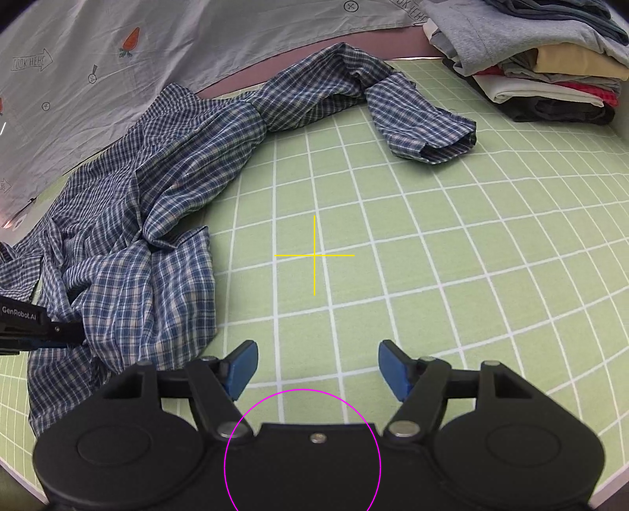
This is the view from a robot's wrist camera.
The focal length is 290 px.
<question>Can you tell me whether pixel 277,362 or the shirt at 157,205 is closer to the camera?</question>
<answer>pixel 277,362</answer>
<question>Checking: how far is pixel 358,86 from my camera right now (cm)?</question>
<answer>32.6 cm</answer>
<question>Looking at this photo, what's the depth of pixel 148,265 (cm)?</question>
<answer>21.2 cm</answer>
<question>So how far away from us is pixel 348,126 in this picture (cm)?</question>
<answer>31.4 cm</answer>
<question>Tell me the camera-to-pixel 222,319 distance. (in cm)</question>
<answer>20.1 cm</answer>
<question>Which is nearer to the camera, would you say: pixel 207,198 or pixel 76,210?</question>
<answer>pixel 207,198</answer>
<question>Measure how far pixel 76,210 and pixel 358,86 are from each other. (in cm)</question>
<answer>47.6 cm</answer>
